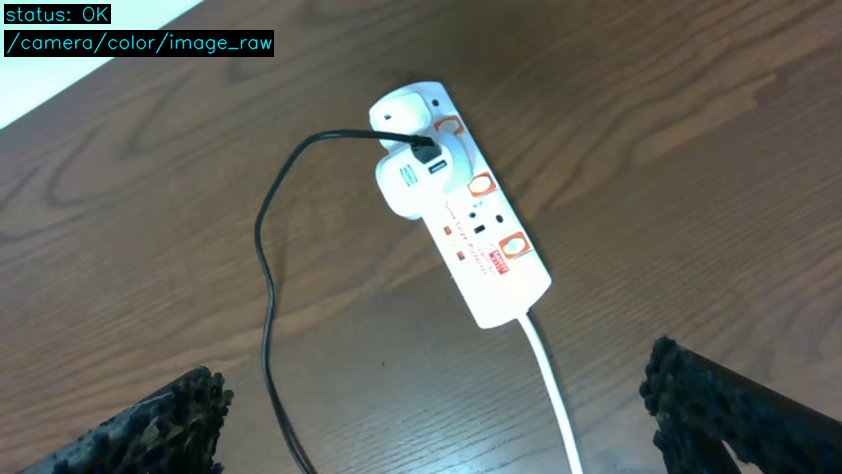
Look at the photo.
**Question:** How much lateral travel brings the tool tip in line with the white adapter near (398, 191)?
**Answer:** left 0.015 m

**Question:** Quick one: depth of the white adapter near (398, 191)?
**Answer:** 0.312 m

